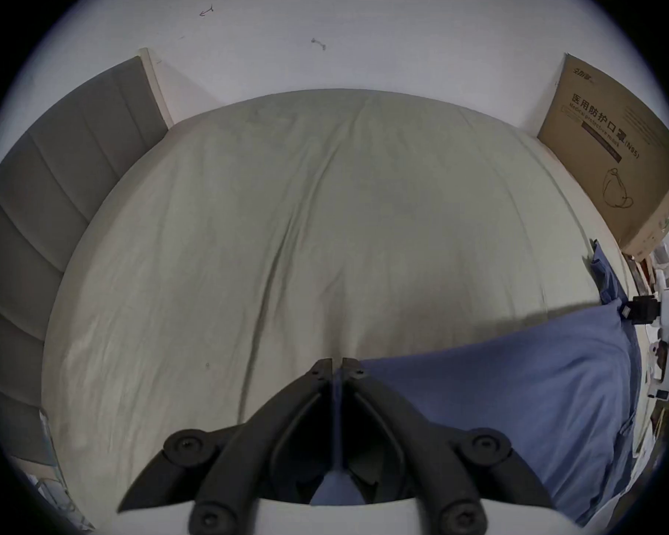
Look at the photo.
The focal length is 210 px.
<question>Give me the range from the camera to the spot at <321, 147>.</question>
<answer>Approximately 0.278 m.</answer>
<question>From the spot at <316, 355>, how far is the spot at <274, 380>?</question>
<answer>They're about 0.035 m apart.</answer>
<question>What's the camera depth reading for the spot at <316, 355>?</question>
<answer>Close to 0.137 m.</answer>
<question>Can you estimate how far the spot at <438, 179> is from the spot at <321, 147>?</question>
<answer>I'd say 0.170 m.</answer>
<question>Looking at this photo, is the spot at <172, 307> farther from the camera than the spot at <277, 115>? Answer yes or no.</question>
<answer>No.</answer>
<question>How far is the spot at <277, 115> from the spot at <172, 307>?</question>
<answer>0.440 m</answer>
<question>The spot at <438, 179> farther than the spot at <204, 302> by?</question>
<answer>My estimate is 0.079 m.</answer>
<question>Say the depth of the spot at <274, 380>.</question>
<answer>Roughly 0.128 m.</answer>
